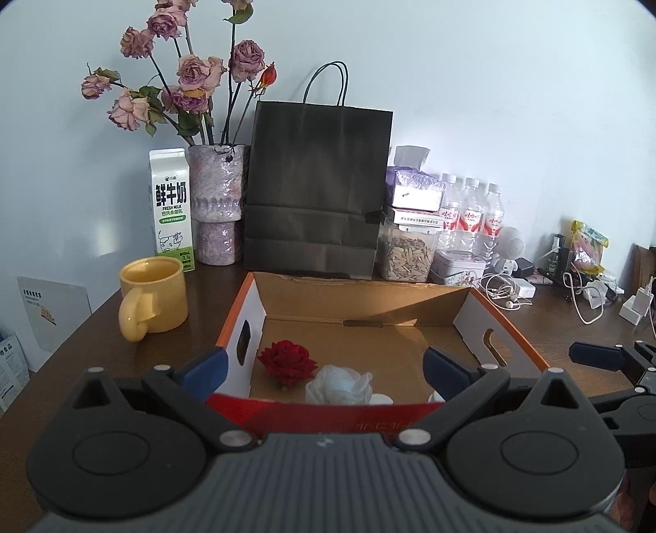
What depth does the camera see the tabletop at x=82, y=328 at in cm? 34 centimeters.
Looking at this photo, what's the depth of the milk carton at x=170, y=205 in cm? 49 centimeters.
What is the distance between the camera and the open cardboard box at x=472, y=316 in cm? 41 centimeters.
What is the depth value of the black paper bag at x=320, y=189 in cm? 55 centimeters.
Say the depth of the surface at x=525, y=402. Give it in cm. 7 centimeters.
